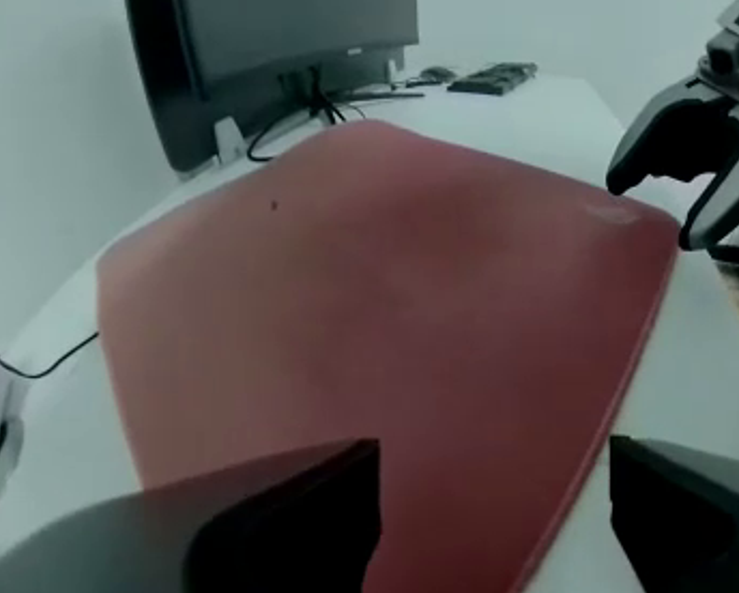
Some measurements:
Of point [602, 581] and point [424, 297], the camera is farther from point [424, 297].
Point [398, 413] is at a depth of 15.2 cm.
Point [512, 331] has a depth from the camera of 16.7 cm.
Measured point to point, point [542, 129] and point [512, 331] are 42.6 cm apart.
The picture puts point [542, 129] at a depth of 42.3 cm.
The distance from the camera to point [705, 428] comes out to 9.4 cm.
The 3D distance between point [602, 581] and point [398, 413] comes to 11.2 cm.
